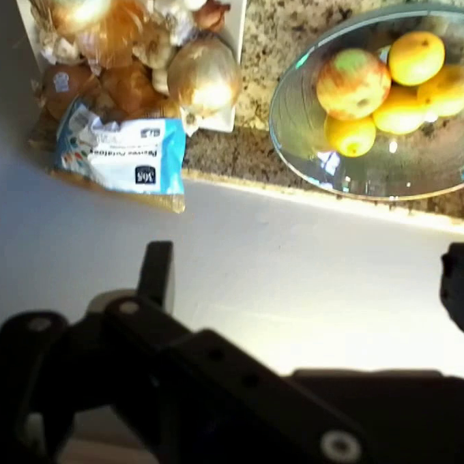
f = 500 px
Question: What's the actual width across the onion near (203, 69), in centimetres?
Answer: approximately 8.9 centimetres

Question: How far apart, point to point, are the onion near (203, 69) and the white tray near (230, 29), in centimetres?
Answer: approximately 5.8 centimetres

